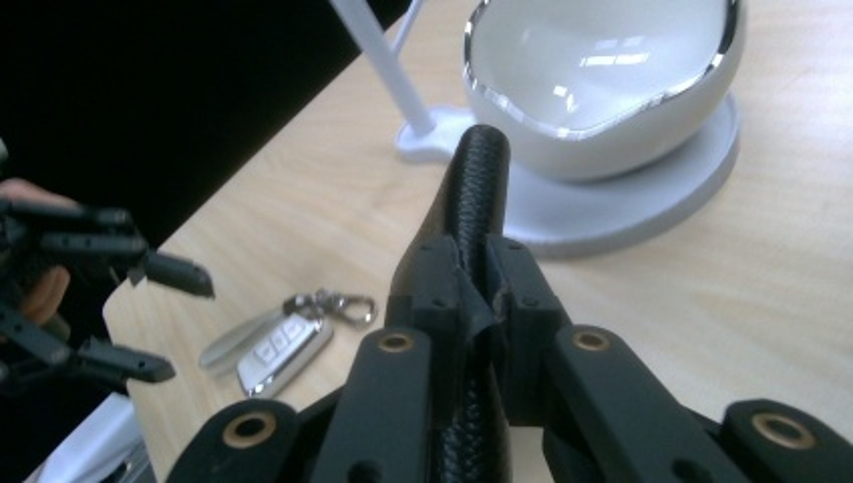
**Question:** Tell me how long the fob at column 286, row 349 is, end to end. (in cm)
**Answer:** 6 cm.

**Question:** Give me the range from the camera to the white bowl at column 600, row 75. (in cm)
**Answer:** 25 cm.

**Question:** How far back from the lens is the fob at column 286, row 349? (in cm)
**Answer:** 28 cm.

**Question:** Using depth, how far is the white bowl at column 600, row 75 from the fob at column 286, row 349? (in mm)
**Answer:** 253 mm.

